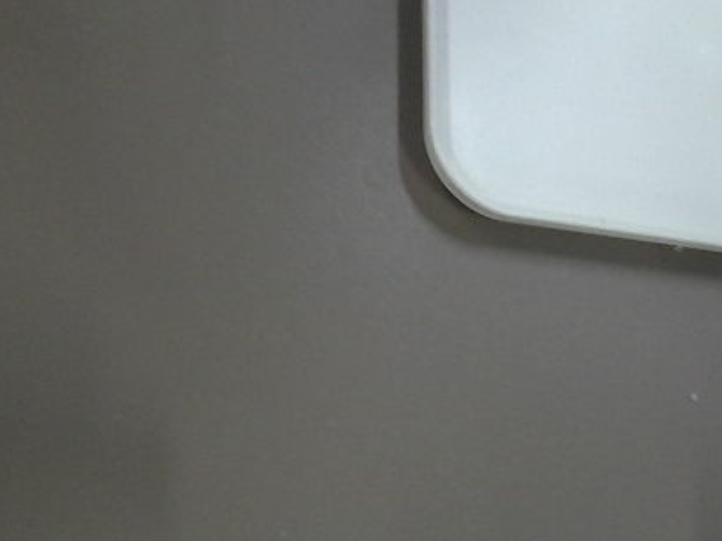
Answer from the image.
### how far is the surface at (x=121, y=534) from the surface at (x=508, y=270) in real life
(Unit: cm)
17.3 centimeters.

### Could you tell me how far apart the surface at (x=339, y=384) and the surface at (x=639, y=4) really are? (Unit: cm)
24.4 centimeters.

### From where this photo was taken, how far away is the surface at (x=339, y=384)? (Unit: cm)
28.7 centimeters.

